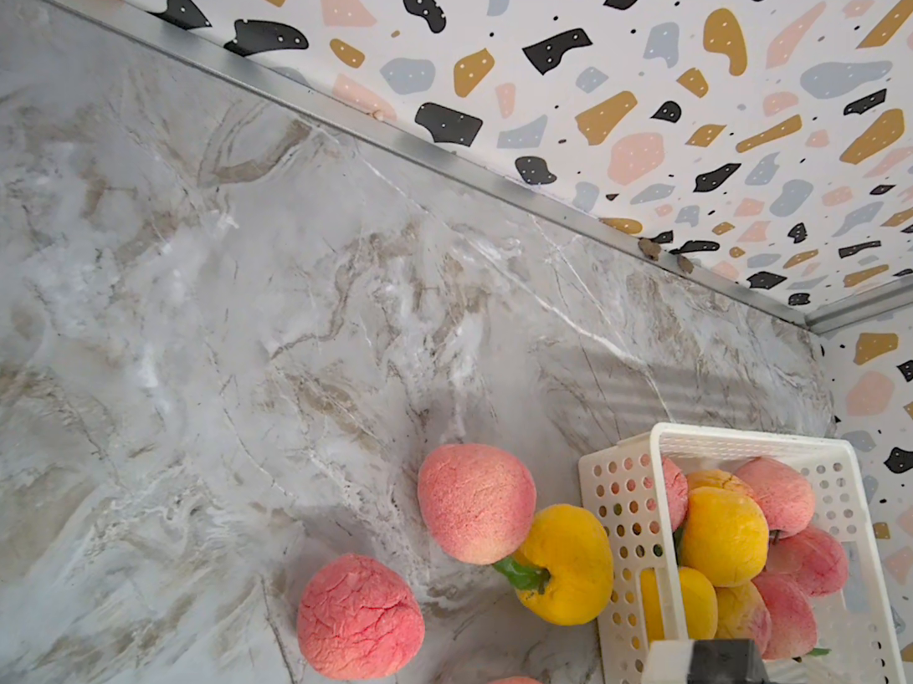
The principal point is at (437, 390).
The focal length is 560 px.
Q1. What is the position of the pink peach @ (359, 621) in metres, measured from the camera along the axes x right, y up, z forward?
A1. (-0.035, -0.094, 0.275)

